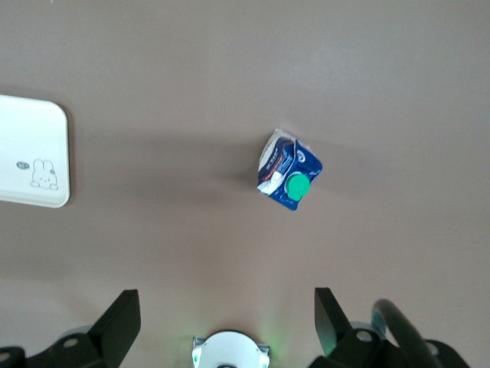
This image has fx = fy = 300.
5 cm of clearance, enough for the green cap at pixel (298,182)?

Yes

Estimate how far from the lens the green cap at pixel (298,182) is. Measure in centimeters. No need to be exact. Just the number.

39

